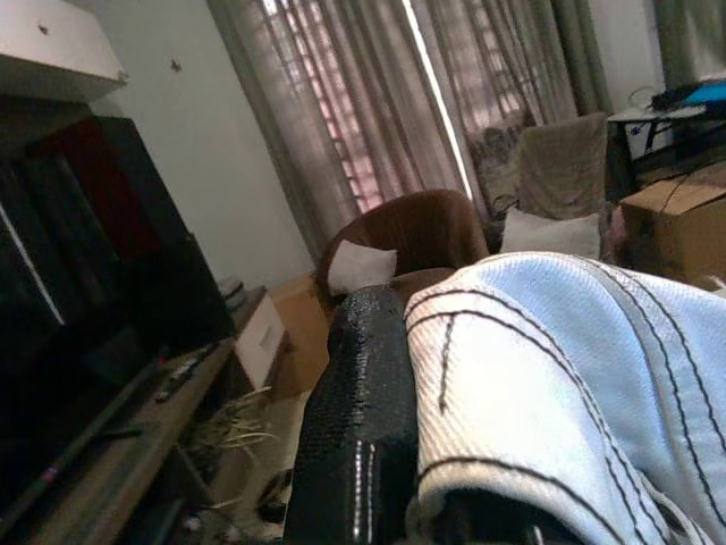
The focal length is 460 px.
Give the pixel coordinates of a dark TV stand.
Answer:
[103,432]

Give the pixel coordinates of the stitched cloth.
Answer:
(567, 363)

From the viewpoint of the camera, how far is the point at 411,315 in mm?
76

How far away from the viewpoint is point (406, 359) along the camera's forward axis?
0.230ft

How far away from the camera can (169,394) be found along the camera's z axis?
1.040 m

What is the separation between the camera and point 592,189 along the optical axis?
1088 mm

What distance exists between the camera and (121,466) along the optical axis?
3.083ft

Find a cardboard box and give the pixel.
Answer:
[669,217]
